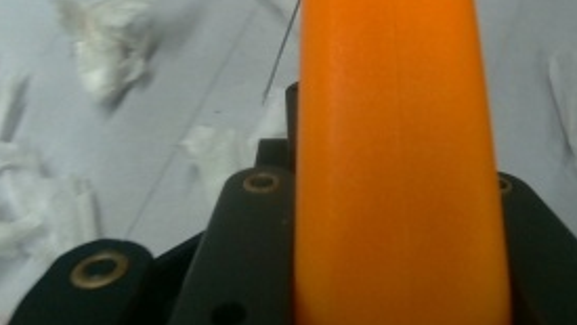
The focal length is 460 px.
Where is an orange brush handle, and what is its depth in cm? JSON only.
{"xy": [403, 290], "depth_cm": 5.8}
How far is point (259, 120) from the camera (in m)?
0.159
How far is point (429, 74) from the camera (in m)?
0.065
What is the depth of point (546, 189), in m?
0.152
